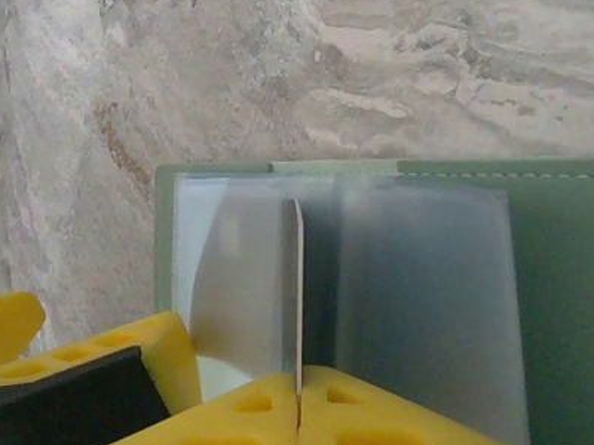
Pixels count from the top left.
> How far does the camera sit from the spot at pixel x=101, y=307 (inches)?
10.0 in
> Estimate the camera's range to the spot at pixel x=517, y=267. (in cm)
9.7 cm
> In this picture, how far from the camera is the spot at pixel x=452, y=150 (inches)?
4.5 in
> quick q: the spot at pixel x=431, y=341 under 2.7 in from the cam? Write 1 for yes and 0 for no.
0
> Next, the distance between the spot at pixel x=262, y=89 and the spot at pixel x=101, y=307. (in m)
0.139 m
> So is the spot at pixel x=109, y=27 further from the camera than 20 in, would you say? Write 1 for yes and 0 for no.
0
